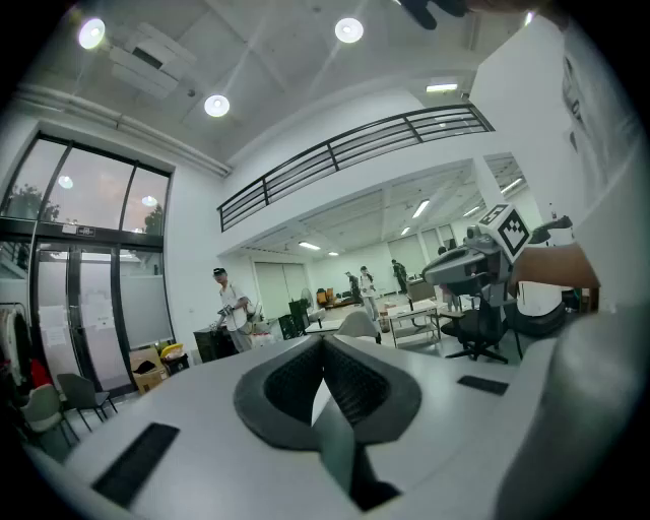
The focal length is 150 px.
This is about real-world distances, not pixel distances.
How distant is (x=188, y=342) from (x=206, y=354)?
649 mm

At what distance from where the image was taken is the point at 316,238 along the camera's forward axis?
4.519m

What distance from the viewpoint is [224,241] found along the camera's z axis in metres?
3.125

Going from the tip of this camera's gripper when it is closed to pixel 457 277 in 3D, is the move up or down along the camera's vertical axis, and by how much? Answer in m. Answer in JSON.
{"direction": "up", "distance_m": 0.027}

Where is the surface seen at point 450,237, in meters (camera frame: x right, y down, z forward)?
(5.097, -0.883, 4.917)

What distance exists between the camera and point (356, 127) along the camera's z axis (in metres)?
2.324

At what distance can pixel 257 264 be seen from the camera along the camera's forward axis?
15.010 feet

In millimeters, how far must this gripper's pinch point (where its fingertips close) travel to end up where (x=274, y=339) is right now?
3494

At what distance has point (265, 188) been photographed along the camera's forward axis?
2957 mm

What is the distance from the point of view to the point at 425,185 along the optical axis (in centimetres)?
266.0

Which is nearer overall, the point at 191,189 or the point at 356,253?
the point at 191,189

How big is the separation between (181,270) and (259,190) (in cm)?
231.7

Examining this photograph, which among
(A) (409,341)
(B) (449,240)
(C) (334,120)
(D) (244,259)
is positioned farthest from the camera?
(B) (449,240)

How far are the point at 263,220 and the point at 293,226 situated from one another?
2.183 feet

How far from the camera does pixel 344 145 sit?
2.437 meters

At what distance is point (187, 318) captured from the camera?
2.226m

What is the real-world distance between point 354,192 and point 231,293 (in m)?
2.344

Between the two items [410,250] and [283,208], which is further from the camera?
[410,250]

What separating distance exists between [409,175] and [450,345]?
2458 millimetres

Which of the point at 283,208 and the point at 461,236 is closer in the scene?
the point at 283,208

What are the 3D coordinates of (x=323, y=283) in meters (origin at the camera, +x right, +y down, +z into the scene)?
(0.123, 1.027, 6.381)

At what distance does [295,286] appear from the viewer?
20.085 feet

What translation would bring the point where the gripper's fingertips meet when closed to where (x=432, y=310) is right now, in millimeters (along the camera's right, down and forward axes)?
(1535, 649, 1675)

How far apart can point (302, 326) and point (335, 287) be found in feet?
7.251

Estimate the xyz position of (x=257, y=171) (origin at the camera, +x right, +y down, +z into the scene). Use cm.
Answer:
(-152.0, -214.1, 324.3)

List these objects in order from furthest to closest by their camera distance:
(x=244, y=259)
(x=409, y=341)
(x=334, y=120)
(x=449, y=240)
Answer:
(x=449, y=240), (x=244, y=259), (x=334, y=120), (x=409, y=341)

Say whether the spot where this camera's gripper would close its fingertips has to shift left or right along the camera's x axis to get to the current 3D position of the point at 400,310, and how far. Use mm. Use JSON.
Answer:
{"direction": "right", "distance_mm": 1213}
